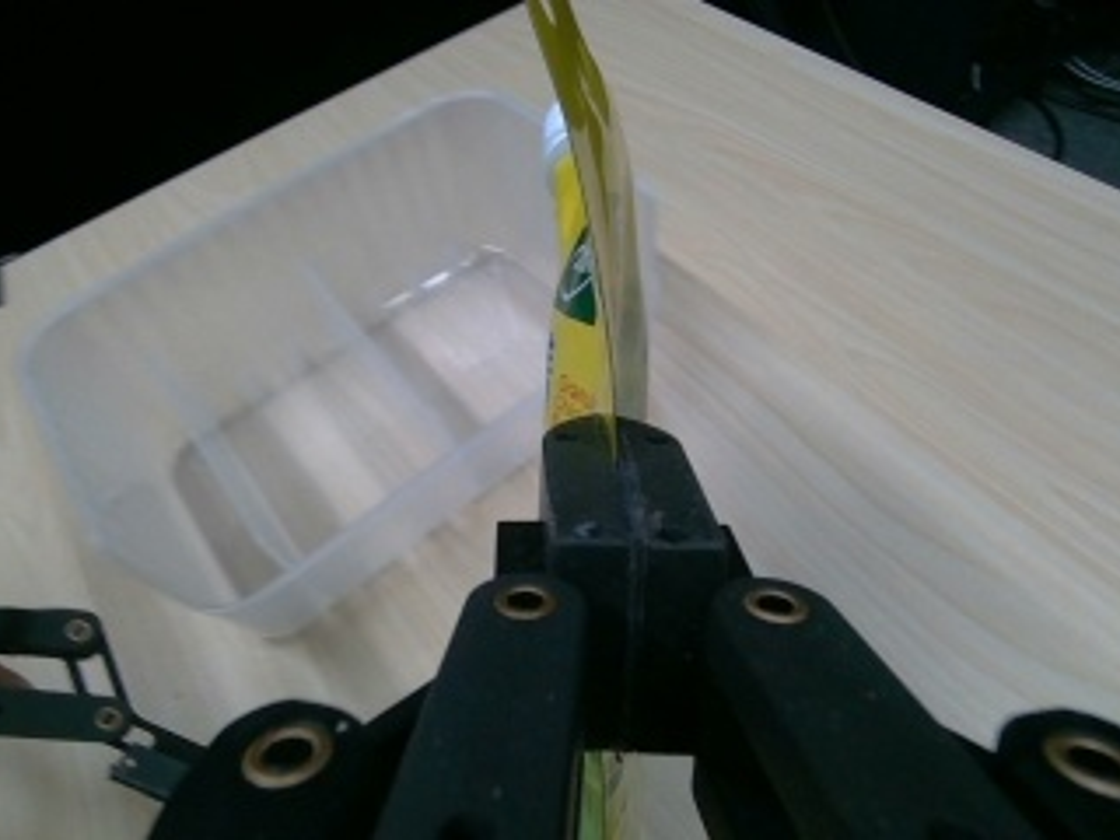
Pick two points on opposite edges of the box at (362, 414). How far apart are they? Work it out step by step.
Real size ≈ 16.2 cm
Edges: (246, 206), (427, 530)
Size in the image = √((427 - 246)² + (530 - 206)²) = 371 px
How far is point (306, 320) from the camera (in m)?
0.379
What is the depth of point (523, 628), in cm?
6.8
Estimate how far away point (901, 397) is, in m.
0.335
